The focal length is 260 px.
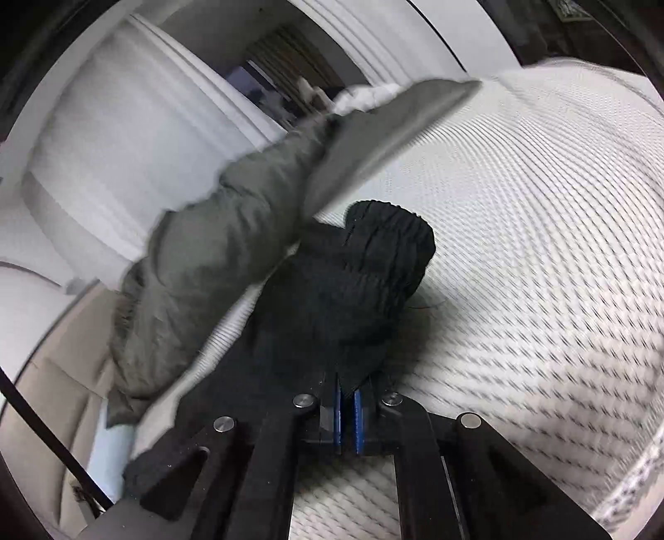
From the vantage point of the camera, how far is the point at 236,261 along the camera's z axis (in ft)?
1.705

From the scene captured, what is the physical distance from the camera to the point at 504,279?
0.157 metres

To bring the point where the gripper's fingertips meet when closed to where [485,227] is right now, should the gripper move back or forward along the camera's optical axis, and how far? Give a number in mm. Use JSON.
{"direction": "forward", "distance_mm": 72}

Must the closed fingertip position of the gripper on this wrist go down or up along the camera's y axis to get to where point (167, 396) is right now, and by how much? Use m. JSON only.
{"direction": "down", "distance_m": 0.297}

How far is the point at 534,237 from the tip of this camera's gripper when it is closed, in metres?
0.168

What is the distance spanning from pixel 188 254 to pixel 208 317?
0.155m

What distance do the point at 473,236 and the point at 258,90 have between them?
3.810 m

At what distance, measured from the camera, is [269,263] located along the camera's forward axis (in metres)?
0.560

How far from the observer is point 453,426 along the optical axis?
68 mm

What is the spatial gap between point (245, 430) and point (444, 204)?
284 mm

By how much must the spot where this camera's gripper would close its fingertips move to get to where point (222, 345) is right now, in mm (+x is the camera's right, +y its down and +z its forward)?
(-254, 96, 364)

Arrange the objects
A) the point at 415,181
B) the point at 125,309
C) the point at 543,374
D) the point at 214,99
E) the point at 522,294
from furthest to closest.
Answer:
the point at 214,99 > the point at 125,309 > the point at 415,181 > the point at 522,294 > the point at 543,374

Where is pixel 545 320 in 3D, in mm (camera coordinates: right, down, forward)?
(124, 23, 117)

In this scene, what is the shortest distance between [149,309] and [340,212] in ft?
1.949

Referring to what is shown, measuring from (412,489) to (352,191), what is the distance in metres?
0.518

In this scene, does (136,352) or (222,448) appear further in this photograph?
(136,352)

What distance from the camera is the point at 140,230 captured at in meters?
1.491

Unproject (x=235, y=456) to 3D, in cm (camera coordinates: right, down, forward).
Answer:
(-3.1, 5.1, 5.8)

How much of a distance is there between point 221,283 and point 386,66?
1.927m

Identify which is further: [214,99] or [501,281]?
[214,99]

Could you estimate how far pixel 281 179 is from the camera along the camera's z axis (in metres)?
0.534

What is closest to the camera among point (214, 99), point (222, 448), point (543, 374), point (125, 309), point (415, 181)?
point (222, 448)

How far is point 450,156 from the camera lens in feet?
1.064

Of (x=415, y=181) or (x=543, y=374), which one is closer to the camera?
(x=543, y=374)

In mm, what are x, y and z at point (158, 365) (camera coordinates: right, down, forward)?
(-524, 236, 570)

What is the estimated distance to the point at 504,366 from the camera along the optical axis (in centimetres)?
12.1

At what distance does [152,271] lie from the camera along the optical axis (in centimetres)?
54.9
